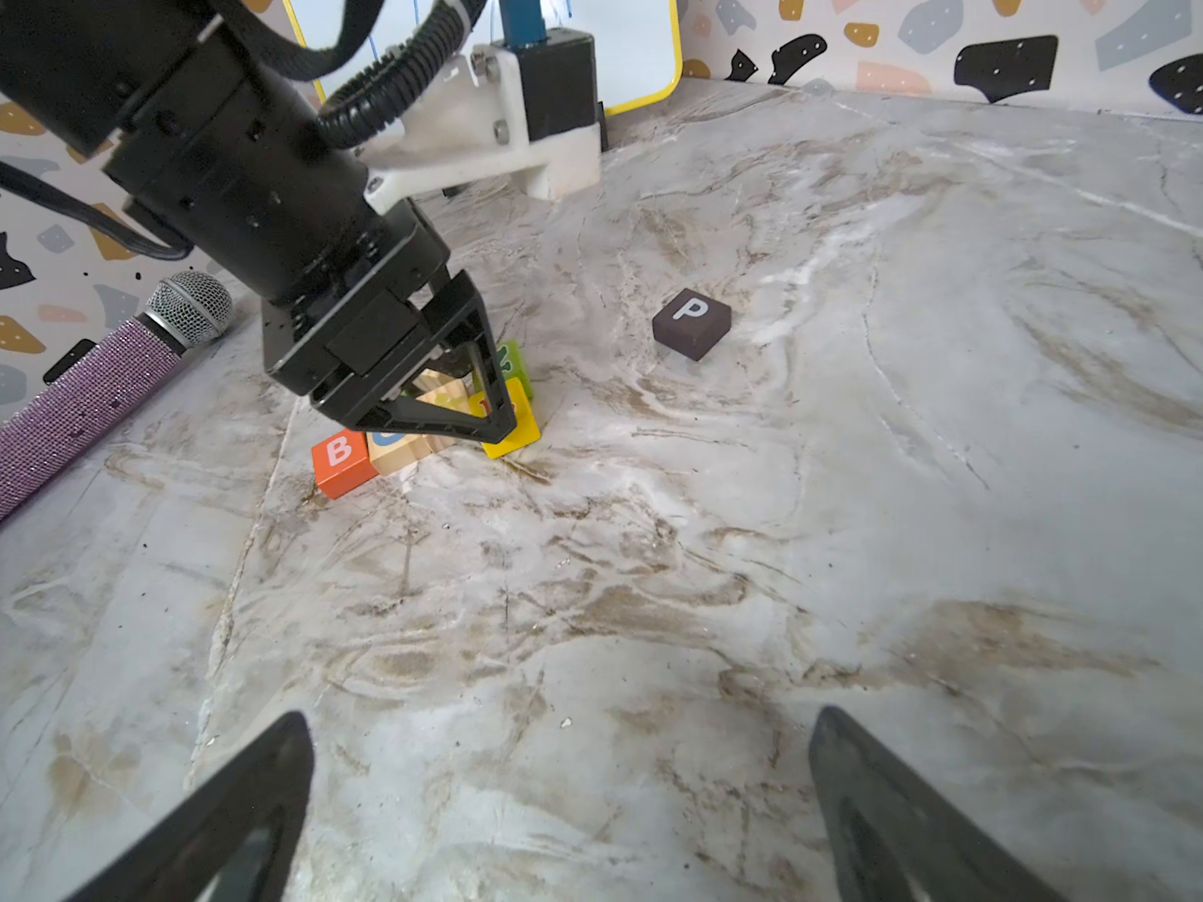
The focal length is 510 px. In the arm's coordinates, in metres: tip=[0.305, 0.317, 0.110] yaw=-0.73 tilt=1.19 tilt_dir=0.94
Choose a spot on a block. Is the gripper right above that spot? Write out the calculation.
Block: at (690, 324)
Going straight down, the gripper lands at: (633, 810)
Gap right in the image ≈ 0.049 m
Gap up in the image ≈ 0.191 m
Image right, in the arm's axes = (cos(yaw), sin(yaw)) = (cos(-0.73), sin(-0.73)) = (0.745, -0.667)
Image up, in the arm's axes = (-sin(yaw), cos(yaw)) = (0.667, 0.745)
Move = gap right × image right + gap up × image up = 0.049 × (0.745, -0.667) + 0.191 × (0.667, 0.745) = (0.164, 0.110) m
New position = tip + move = (0.305, 0.317) + (0.164, 0.110) = (0.469, 0.427) m
Distance to move = √(0.164² + 0.110²) = 0.197 m
Lined up (within 0.02 m)? 0.197 ≥ 0.02, so no
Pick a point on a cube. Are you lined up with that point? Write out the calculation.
Cube: at (530, 437)
Going straight down, the gripper lands at: (633, 810)
Gap right in the image ≈ -0.039 m
Gap up in the image ≈ 0.149 m
Image right, in the arm's axes = (cos(yaw), sin(yaw)) = (cos(-0.73), sin(-0.73)) = (0.745, -0.667)
Image up, in the arm's axes = (-sin(yaw), cos(yaw)) = (0.667, 0.745)
Move = gap right × image right + gap up × image up = -0.039 × (0.745, -0.667) + 0.149 × (0.667, 0.745) = (0.070, 0.137) m
New position = tip + move = (0.305, 0.317) + (0.070, 0.137) = (0.375, 0.454) m
Distance to move = √(0.070² + 0.137²) = 0.154 m
Lined up (within 0.02 m)? 0.154 ≥ 0.02, so no
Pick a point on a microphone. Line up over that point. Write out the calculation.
Microphone: at (129, 364)
Going straight down, the gripper lands at: (633, 810)
Gap right in the image ≈ -0.334 m
Gap up in the image ≈ 0.249 m
Image right, in the arm's axes = (cos(yaw), sin(yaw)) = (cos(-0.73), sin(-0.73)) = (0.745, -0.667)
Image up, in the arm's axes = (-sin(yaw), cos(yaw)) = (0.667, 0.745)
Move = gap right × image right + gap up × image up = -0.334 × (0.745, -0.667) + 0.249 × (0.667, 0.745) = (-0.083, 0.408) m
New position = tip + move = (0.305, 0.317) + (-0.083, 0.408) = (0.222, 0.725) m
Distance to move = √((-0.083)² + 0.408²) = 0.416 m
Lined up before moving (within 0.02 m)? 0.416 ≥ 0.02, so no
